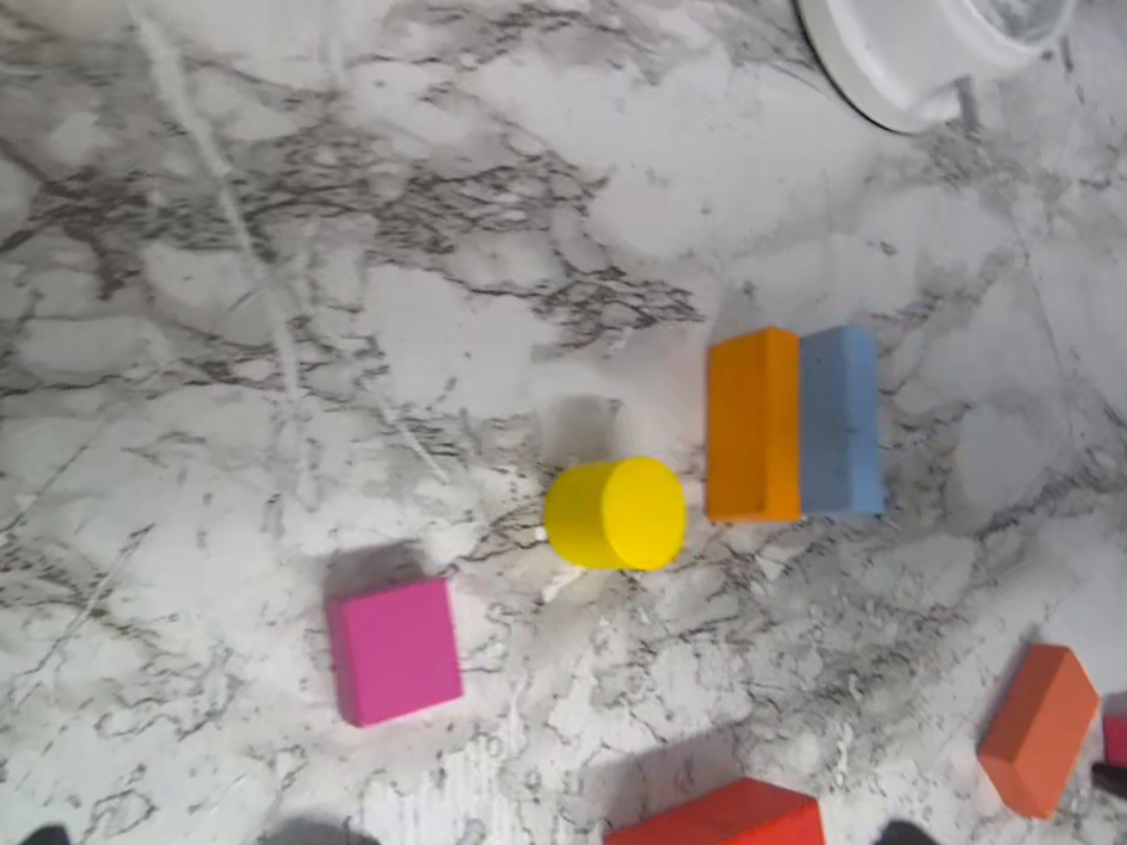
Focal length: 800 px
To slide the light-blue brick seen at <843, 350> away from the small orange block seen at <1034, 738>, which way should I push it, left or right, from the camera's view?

Left

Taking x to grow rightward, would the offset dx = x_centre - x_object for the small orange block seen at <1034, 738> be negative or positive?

Negative

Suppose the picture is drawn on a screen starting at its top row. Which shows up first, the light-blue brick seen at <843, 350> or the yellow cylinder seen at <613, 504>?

The light-blue brick

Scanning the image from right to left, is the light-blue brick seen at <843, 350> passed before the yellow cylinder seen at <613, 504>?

Yes

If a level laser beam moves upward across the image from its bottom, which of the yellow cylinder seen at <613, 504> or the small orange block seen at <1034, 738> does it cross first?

The small orange block

